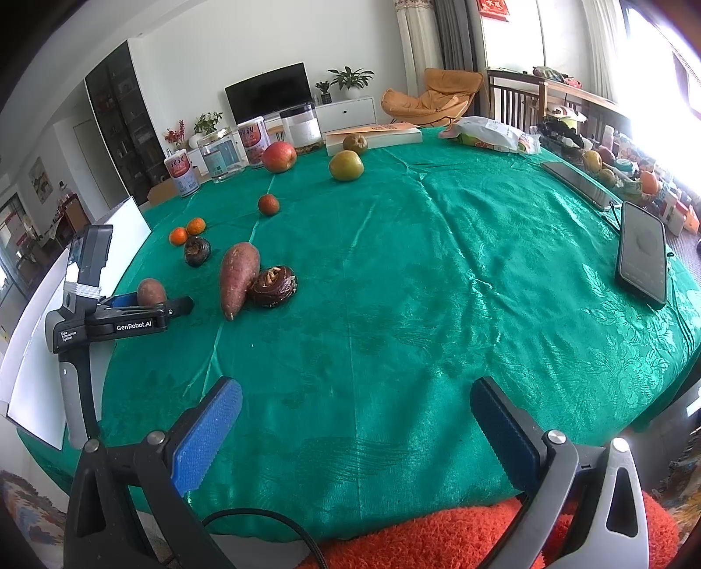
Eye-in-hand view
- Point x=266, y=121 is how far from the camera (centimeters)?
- 227.9 centimeters
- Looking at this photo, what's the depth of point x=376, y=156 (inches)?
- 18.4 inches
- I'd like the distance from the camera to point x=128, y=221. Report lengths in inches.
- 15.1 inches
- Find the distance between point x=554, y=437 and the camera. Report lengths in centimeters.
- 6.0 centimeters
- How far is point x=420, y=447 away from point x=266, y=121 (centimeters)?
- 307.1 centimeters
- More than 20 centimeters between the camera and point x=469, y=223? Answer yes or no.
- yes
